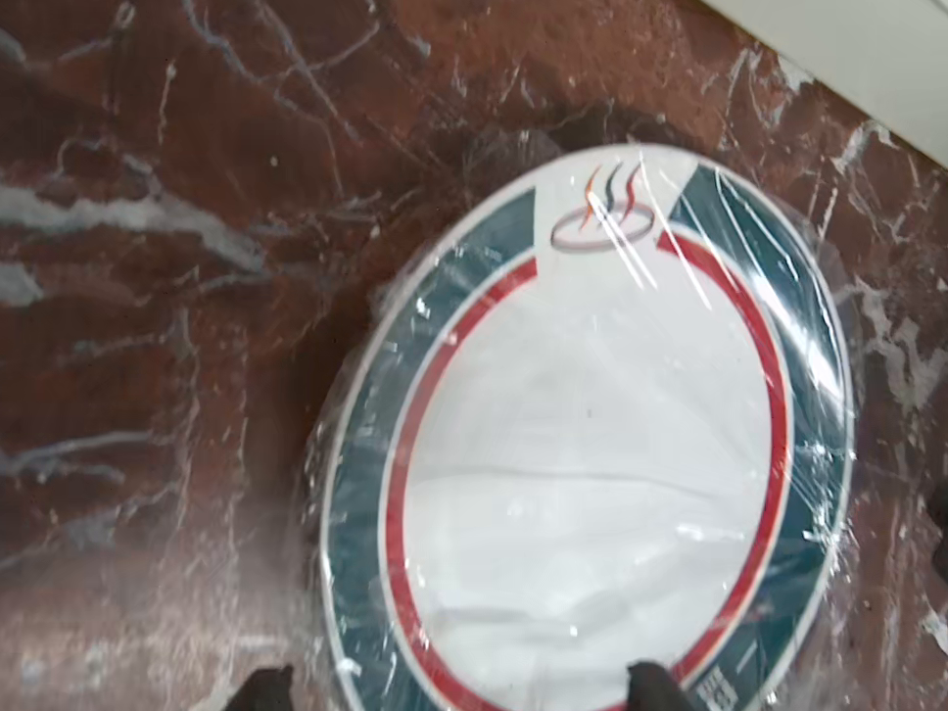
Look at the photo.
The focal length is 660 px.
- tool tip to the plastic wrap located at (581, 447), distance please
- 106 mm
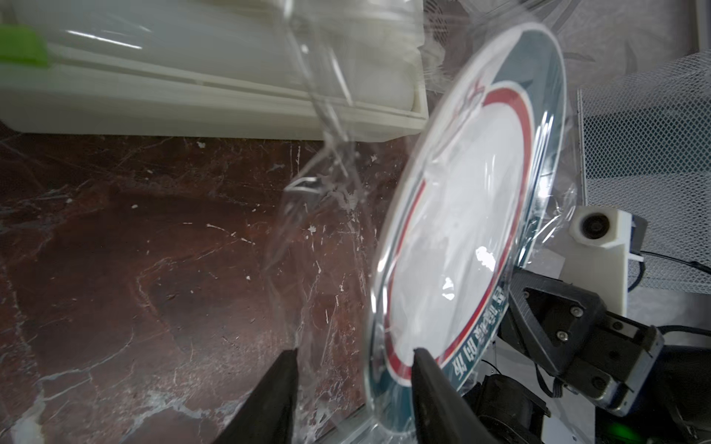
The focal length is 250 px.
- tool tip to the plate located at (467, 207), distance please
- 82 mm
